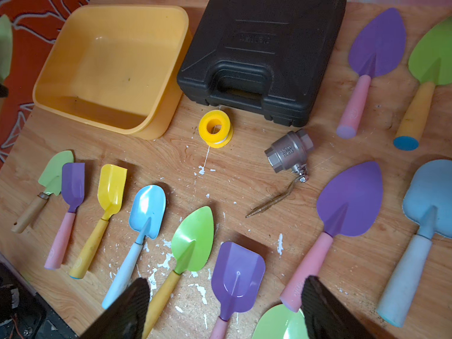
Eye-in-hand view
**how far is the yellow shovel at (114, 174) away from the gripper tips
No need to be exact. Don't use digits.**
thirty-eight centimetres

**How do I reposition the tool tip sideways and up or down so it's aimed at the row-end green shovel at (445, 52)? No need to be exact. Don't use digits.**
right: thirty-one centimetres, up: eleven centimetres

**fingertips to the row-end green shovel at (445, 52), forward component along the approach axis only? No need to be exact. Don't use digits.**
twenty-seven centimetres

